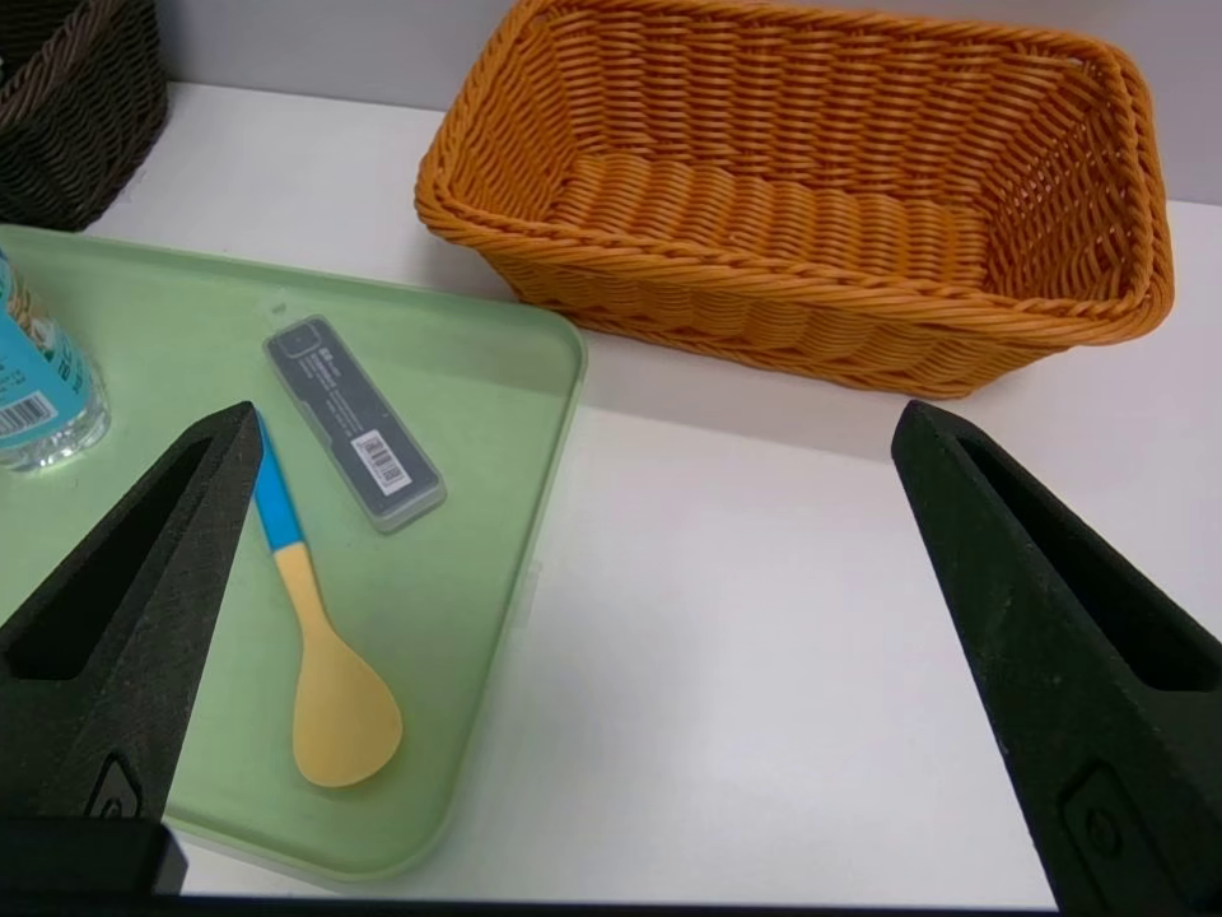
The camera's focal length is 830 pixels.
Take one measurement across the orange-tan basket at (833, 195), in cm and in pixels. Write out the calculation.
Actual span ≈ 29.4 cm
Edge pixels: (424, 159), (1168, 230)
Span in the image = √((1168 − 424)² + (230 − 159)²) = 747 px
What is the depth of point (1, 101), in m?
0.391
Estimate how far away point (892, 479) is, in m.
0.359
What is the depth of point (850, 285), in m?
0.305
